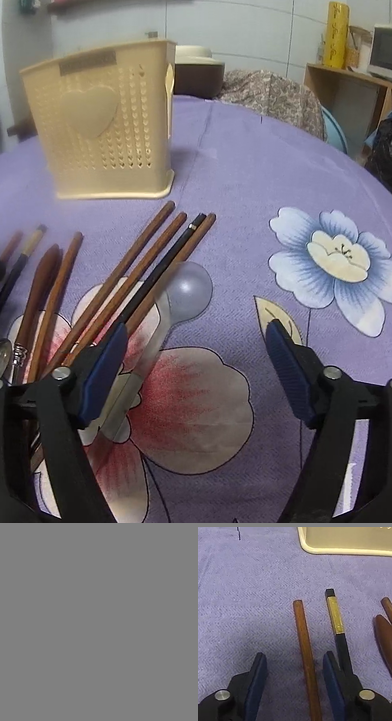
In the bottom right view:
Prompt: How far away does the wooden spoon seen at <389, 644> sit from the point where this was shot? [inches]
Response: approx. 5.1 inches

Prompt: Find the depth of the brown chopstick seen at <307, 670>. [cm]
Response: approx. 12.7 centimetres

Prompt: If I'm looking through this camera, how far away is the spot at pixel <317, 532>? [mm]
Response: approx. 168 millimetres

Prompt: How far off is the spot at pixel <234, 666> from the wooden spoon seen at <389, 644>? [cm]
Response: approx. 10.7 centimetres

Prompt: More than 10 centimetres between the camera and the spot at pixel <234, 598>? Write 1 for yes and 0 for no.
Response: 1

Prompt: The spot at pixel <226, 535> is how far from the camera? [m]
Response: approx. 0.195 metres

